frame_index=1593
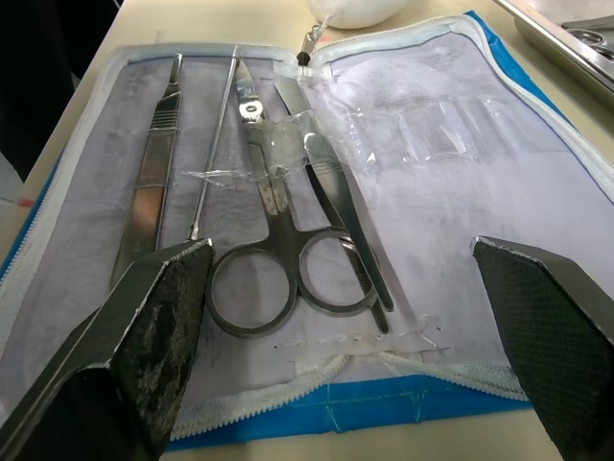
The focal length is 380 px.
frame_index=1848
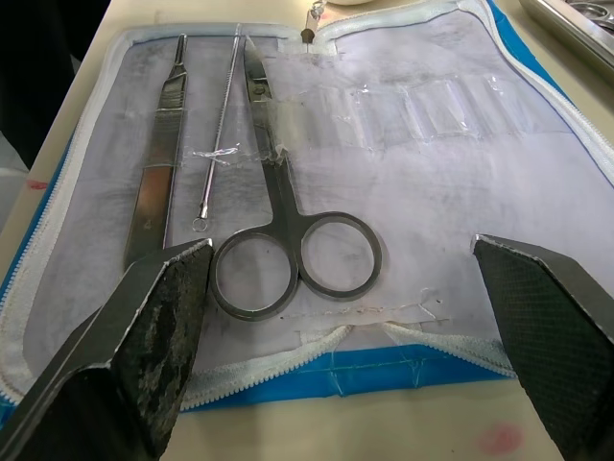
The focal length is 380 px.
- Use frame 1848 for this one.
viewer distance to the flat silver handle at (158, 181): 11 centimetres
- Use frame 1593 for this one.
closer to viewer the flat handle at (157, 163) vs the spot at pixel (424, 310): the spot at pixel (424, 310)
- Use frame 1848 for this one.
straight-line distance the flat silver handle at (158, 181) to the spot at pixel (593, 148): 14 centimetres
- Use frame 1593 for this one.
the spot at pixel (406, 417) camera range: 8 centimetres
